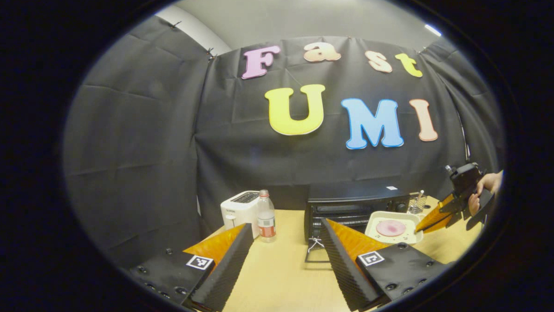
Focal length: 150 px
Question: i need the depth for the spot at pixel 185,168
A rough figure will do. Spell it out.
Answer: Seventy-eight centimetres.

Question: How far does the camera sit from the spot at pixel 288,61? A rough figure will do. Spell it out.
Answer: Eighty-eight centimetres.

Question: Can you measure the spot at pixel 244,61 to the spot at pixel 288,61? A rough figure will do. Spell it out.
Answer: Thirty-eight centimetres.

